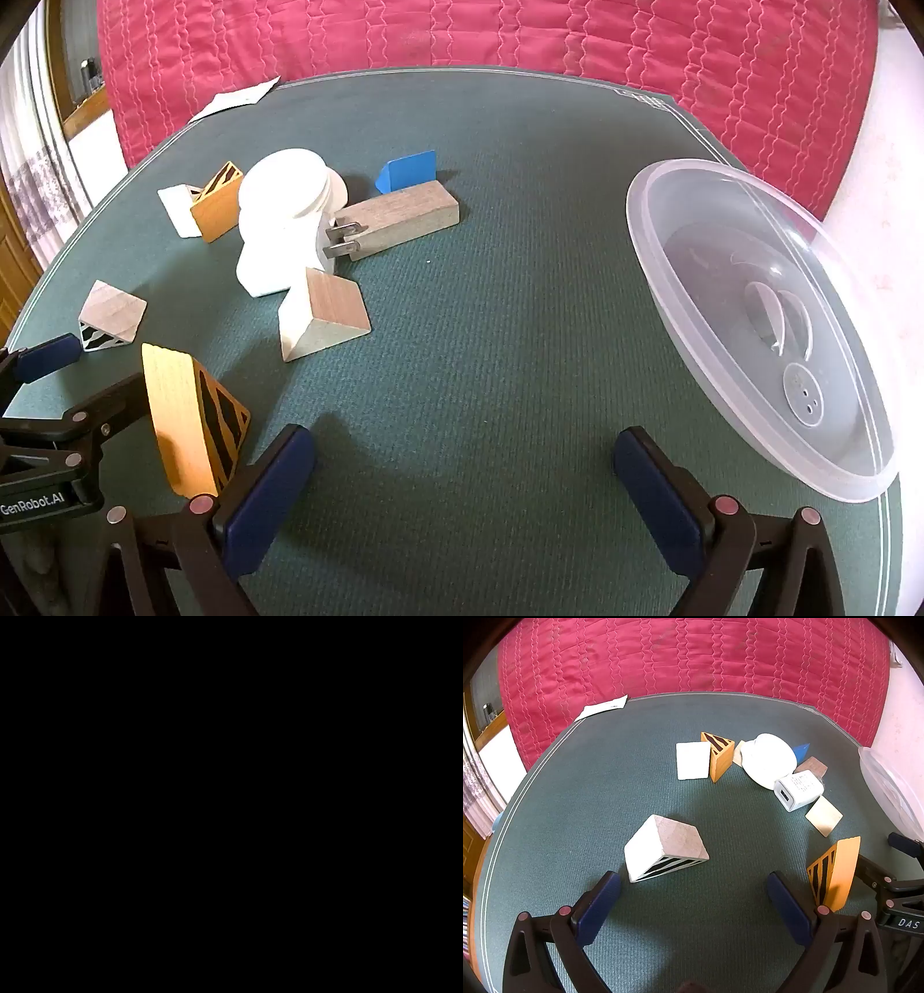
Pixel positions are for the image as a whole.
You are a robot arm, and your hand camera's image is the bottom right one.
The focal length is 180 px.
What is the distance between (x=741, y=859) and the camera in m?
0.123

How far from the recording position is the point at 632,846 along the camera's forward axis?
0.373 ft

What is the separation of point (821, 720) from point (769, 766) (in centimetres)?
42.0

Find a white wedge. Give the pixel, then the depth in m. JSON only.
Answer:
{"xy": [664, 848], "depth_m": 0.095}

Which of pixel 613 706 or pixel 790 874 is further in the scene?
pixel 613 706

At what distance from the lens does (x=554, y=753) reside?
23.8cm

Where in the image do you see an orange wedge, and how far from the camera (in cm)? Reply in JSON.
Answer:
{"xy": [834, 872], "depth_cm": 8.2}

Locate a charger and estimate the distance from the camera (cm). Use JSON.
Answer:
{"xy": [798, 790], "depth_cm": 13.6}

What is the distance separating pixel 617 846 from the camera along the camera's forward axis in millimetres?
129

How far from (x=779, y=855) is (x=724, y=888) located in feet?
0.168

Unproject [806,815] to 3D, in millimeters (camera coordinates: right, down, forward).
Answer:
(105, -4, 144)

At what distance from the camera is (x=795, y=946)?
0.081m

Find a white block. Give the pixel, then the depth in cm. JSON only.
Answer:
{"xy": [692, 761], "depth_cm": 15.3}

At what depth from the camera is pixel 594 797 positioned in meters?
0.163

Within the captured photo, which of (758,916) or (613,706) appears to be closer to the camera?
(758,916)

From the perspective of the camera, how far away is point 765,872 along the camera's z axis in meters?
0.116

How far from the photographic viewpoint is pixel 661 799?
159 mm

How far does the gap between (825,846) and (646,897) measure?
0.501ft

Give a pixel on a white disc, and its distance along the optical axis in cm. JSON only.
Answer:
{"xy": [768, 759], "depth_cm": 14.9}

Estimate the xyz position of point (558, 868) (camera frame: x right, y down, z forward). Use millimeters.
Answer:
(-116, 41, 115)

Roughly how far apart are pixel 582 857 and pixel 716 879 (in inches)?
4.24

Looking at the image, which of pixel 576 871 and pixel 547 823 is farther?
pixel 547 823
